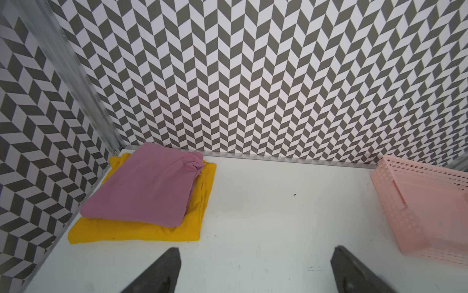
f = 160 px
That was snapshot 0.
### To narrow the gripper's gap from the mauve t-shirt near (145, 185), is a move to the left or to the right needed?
left

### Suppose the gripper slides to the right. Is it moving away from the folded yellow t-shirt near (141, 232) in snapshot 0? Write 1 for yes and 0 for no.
1

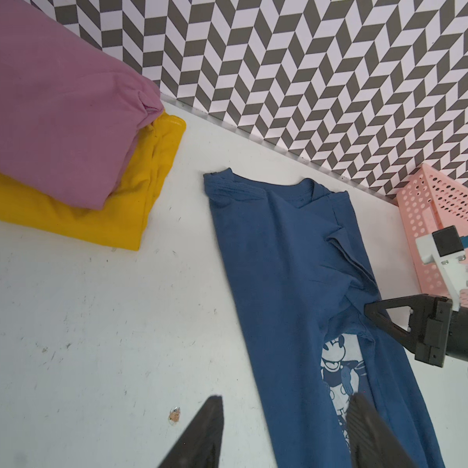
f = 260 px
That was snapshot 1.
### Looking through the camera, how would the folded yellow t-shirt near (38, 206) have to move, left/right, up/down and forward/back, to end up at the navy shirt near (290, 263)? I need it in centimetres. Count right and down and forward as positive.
23.9, 5.6, 12.1

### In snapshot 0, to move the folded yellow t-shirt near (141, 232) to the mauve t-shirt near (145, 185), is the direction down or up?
up

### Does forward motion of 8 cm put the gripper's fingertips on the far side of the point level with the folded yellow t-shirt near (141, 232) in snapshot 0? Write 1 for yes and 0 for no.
0

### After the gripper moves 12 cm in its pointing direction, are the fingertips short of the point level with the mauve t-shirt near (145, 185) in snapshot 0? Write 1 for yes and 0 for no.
1

